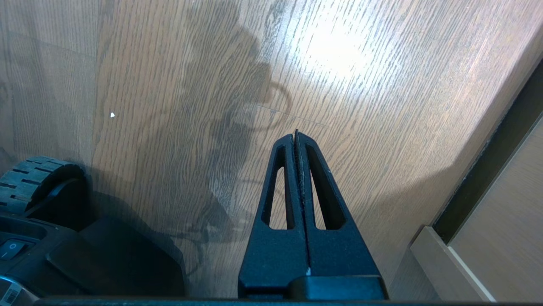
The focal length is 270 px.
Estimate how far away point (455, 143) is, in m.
0.449
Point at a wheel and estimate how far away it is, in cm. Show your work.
Pixel: (34, 177)
Endpoints: (24, 160), (45, 197)
Size in the image = sqrt((45 - 24)^2 + (197 - 160)^2) = 43 px
Real size: about 6.3 cm
Depth = focal length * real size / size in the image = 270 * 6.3 / 43 = 39.6 cm
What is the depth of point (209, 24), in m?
0.392
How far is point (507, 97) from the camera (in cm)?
42.2
